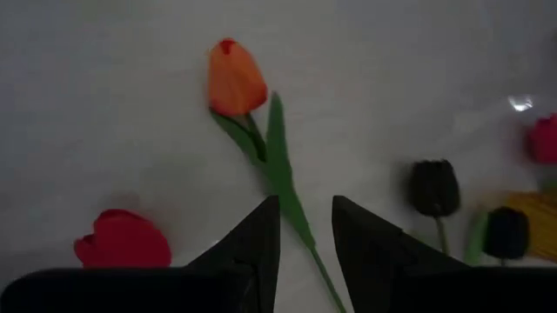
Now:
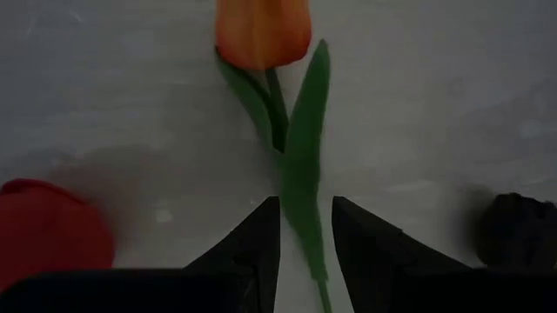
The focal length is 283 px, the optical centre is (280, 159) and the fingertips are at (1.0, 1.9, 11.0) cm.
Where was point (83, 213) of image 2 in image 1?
[147, 227]
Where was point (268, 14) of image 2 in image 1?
[240, 83]
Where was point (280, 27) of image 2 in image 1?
[249, 89]
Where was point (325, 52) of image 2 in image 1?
[278, 100]
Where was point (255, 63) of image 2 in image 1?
[237, 110]
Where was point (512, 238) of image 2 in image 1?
[428, 187]
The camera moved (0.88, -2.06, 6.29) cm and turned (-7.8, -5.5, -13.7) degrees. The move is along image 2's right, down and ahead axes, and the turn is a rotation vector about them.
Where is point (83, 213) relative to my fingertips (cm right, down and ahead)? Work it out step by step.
In image 1: (147, 227)
Lens distortion: small
With the camera's turn undone = (147, 227) rotated by (7.8, 5.5, 13.7) degrees = (173, 158)
Parallax in x = 173 - 83 = 90 px
Pixels from centre = 173 - 280 = -107 px
Depth = (focal length × move right - pixels from centre × move ahead) / parallax = (283 × 0.88 - (-107) × 6.29) / 90 = (249.04 - (-673.03)) / 90 = 922.07 / 90 = 10.2 cm
Right of the camera = (x - centre x) × depth / focal length = (83 - 280) × 10.2 / 283 = -7.1 cm
Down from the camera = (y - centre y) × depth / focal length = (213 - 159) × 10.2 / 283 = 1.9 cm
Offset = (right, down, depth) - fingertips = (-7.1, 1.9, 10.2) - (1.0, 1.9, 11.0) = (-8.1, 0.0, -0.8) cm
Between the fingers? no
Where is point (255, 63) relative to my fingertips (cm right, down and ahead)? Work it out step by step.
In image 1: (237, 110)
Lens distortion: small
With the camera's turn undone = (237, 110) rotated by (7.8, 5.5, 13.7) degrees = (281, 64)
Parallax in x = 281 - 255 = 26 px
Pixels from centre = 281 - 280 = 1 px
Depth = (focal length × move right - pixels from centre × move ahead) / parallax = (283 × 0.88 - 1 × 6.29) / 26 = (249.04 - 6.29) / 26 = 242.75 / 26 = 9.3 cm
Right of the camera = (x - centre x) × depth / focal length = (255 - 280) × 9.3 / 283 = -0.8 cm
Down from the camera = (y - centre y) × depth / focal length = (63 - 159) × 9.3 / 283 = -3.2 cm
Offset = (right, down, depth) - fingertips = (-0.8, -3.2, 9.3) - (1.0, 1.9, 11.0) = (-1.8, -5.1, -1.7) cm
Between the fingers? no
